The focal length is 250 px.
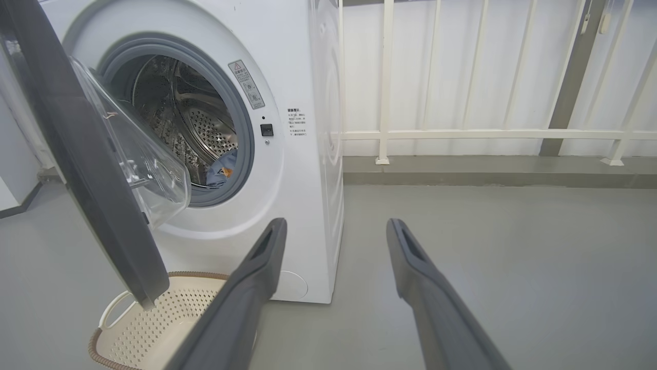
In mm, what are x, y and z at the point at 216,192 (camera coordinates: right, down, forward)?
(-222, 22, 516)

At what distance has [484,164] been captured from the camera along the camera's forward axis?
3.841 ft

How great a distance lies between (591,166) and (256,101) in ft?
4.802

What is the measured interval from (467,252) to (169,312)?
82.2 cm

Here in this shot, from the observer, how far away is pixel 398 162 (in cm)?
124.8

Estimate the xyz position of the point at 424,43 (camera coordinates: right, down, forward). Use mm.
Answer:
(413, -569, 1029)

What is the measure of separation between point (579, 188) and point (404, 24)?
3.313 feet

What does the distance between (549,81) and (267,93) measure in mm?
1260

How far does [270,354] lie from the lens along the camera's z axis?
1.707 ft

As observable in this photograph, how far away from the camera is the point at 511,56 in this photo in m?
1.014

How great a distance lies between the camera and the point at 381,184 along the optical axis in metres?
1.186

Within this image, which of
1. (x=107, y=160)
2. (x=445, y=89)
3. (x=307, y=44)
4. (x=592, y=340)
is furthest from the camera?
(x=445, y=89)

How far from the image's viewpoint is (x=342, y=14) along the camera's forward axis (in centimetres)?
98.9

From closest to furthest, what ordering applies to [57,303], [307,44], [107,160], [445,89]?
[107,160] < [307,44] < [57,303] < [445,89]

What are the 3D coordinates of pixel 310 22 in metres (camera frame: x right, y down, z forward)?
(-0.020, -0.223, 0.352)

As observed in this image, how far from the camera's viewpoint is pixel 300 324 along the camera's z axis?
57.9 centimetres

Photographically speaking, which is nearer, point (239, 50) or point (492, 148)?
point (239, 50)

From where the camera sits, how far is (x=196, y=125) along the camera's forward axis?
2.461 feet

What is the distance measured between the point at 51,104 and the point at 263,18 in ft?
0.882

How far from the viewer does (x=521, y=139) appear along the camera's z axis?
1.202 metres

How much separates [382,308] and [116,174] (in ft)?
1.926

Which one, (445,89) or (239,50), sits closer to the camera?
(239,50)

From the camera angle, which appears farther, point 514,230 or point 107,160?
point 514,230
